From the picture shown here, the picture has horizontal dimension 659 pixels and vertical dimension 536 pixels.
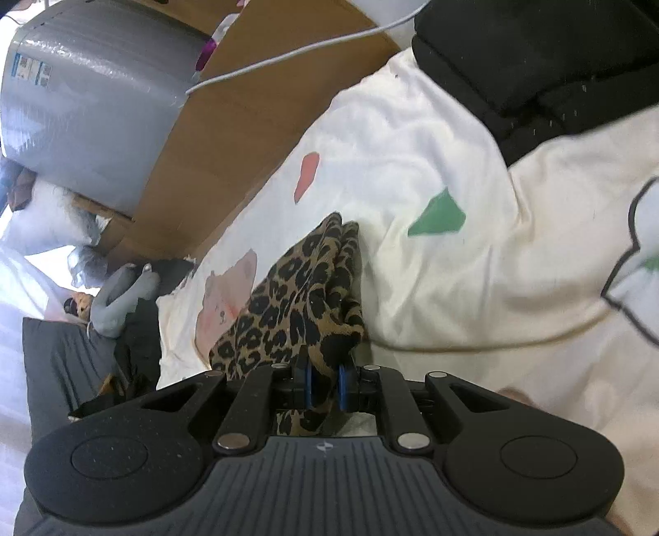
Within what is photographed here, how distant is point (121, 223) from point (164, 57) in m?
0.492

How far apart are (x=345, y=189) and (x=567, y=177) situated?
22.2cm

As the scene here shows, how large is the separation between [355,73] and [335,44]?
5.6cm

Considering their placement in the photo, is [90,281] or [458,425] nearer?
[458,425]

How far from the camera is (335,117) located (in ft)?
1.233

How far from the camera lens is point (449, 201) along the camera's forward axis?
200mm

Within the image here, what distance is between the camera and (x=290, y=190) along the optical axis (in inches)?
16.88

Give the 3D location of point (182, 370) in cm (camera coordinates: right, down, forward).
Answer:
(-28.9, 17.5, 54.7)

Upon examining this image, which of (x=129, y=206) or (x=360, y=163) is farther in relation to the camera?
(x=129, y=206)

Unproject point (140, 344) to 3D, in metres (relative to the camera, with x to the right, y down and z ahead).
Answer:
(-0.480, 0.158, 0.674)

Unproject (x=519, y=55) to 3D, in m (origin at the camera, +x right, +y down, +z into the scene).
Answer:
(0.139, -0.164, 0.142)

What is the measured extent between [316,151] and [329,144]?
3.0 centimetres

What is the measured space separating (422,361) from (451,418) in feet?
0.393

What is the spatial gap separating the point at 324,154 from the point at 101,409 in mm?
791

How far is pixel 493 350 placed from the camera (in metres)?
0.149

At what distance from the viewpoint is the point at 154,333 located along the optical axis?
669mm

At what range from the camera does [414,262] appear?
0.701ft

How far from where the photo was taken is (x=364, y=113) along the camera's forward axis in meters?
0.323

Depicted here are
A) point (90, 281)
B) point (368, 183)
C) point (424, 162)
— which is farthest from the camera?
point (90, 281)

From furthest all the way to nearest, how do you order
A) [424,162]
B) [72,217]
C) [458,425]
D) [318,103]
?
[72,217]
[318,103]
[424,162]
[458,425]

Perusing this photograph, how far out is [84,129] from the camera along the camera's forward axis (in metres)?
0.487

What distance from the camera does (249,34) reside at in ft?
1.019

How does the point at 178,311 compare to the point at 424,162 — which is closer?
the point at 424,162
